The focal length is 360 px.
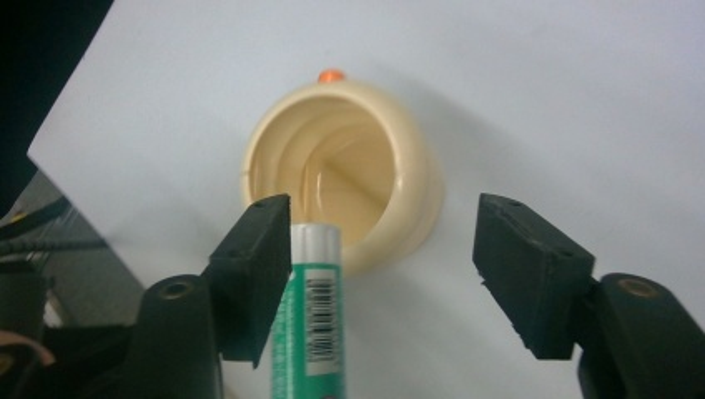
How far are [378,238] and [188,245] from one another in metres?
0.217

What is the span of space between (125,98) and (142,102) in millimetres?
22

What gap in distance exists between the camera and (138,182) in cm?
33.9

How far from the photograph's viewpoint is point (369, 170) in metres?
0.265

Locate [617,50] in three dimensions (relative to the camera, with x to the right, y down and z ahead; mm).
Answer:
(162, -91, 217)

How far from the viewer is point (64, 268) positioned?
1.323 meters

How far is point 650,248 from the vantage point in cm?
20.5

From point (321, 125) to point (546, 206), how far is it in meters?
0.150

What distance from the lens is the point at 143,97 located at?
0.344 metres

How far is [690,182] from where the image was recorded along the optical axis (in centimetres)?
20.1

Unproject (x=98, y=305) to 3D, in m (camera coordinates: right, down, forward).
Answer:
(-0.876, 0.364, 1.244)

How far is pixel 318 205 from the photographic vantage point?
27.2cm

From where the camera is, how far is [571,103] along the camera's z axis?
0.735 ft

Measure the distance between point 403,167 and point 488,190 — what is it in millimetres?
102

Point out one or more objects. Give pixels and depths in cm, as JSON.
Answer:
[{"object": "barcode", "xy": [323, 325], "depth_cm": 13.5}]

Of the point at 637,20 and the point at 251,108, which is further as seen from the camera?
the point at 251,108

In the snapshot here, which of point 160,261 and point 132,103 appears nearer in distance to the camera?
point 160,261

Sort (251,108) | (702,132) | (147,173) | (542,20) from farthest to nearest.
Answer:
(147,173)
(251,108)
(542,20)
(702,132)
